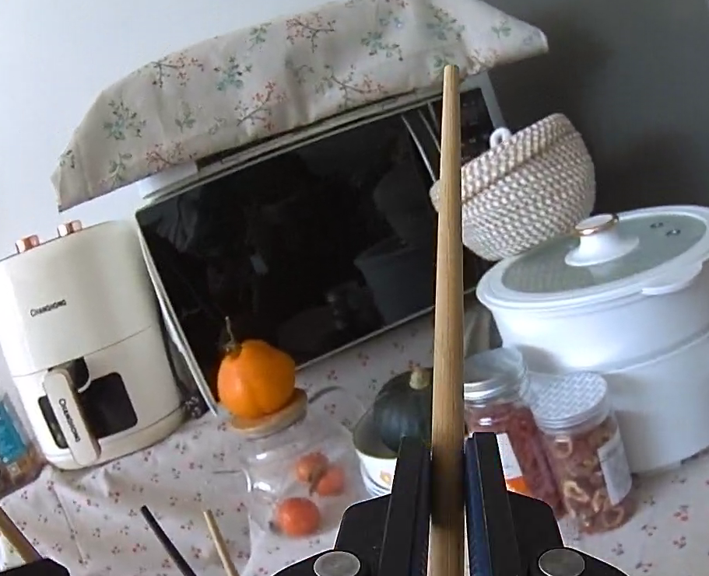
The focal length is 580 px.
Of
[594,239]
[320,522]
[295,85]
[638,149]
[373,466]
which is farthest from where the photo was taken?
[638,149]

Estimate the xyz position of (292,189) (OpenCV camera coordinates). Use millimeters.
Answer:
(-73, -113, 663)

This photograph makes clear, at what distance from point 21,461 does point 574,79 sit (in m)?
0.967

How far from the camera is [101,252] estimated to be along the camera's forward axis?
701 mm

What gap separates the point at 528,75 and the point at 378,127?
36.6cm

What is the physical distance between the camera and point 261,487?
0.555 metres

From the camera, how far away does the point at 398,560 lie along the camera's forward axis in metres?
0.068

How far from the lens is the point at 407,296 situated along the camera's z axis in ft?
2.360

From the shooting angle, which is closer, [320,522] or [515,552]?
[515,552]

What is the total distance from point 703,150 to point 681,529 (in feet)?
1.509

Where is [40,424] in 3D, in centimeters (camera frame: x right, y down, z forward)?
(-42.9, 17.8, 68.7)

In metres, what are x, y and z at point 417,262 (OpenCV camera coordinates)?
(0.078, -0.032, 0.717)

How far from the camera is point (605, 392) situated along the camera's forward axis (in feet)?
1.237

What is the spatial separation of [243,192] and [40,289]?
11.62 inches

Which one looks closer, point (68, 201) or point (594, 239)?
point (594, 239)

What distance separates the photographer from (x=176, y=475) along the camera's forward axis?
2.320ft

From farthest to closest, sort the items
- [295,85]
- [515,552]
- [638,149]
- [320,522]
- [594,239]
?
[638,149]
[295,85]
[320,522]
[594,239]
[515,552]

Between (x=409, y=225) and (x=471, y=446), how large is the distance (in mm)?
624

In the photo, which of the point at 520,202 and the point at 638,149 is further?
the point at 638,149

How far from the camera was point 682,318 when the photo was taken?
14.93 inches

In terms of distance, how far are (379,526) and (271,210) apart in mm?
602

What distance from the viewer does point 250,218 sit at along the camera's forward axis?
0.655m

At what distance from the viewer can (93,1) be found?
870 millimetres
